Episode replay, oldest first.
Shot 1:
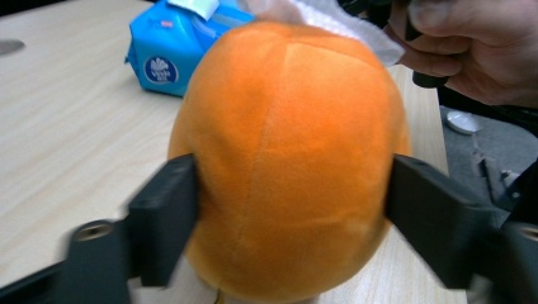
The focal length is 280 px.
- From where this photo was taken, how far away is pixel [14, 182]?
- 19.7 cm
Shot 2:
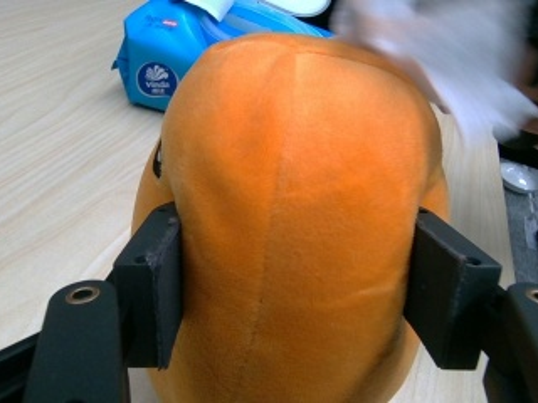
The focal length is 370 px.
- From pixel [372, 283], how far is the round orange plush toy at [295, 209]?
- 2.3 cm
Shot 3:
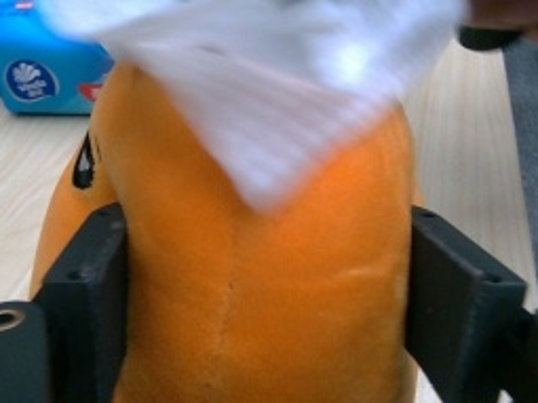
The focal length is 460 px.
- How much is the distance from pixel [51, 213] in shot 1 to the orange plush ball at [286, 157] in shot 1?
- 18.7 cm
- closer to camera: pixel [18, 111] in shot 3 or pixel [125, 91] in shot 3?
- pixel [125, 91] in shot 3
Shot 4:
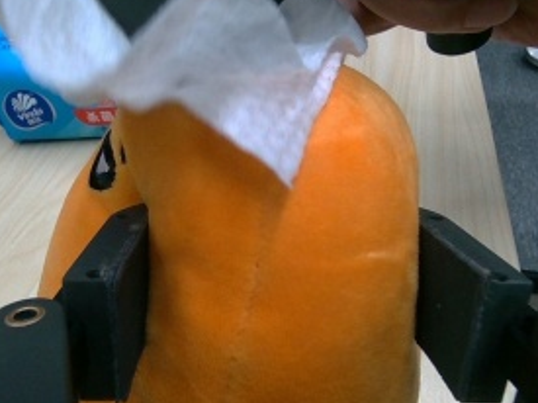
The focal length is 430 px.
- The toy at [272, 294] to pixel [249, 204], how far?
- 1.6 cm
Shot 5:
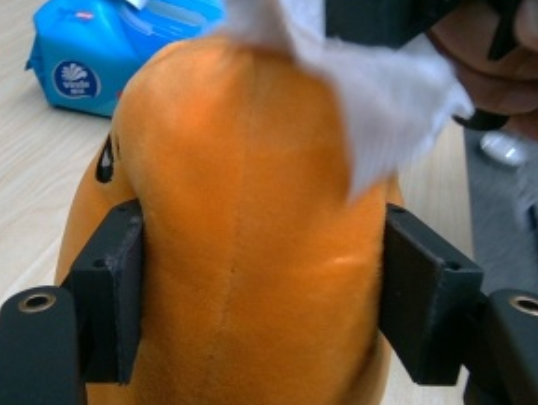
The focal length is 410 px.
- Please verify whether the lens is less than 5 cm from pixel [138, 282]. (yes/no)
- no
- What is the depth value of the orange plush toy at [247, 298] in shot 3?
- 7.4 cm
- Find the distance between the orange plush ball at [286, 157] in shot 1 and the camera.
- 7.7 cm
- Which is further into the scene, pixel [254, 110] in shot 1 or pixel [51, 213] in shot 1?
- pixel [51, 213] in shot 1
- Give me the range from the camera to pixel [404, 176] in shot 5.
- 30.9 cm
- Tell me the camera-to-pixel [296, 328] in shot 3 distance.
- 7.6 cm
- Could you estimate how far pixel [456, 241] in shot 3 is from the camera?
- 8.3 cm
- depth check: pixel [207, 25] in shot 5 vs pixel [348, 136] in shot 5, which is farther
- pixel [207, 25] in shot 5
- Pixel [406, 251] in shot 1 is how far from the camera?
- 18.7 cm
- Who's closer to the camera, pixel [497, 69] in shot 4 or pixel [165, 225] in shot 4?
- pixel [165, 225] in shot 4
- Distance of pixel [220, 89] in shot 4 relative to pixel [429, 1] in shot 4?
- 10.4 cm
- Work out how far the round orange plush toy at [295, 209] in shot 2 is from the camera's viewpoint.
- 7.3 cm
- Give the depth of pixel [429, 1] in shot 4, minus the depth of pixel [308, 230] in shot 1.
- 6.6 cm
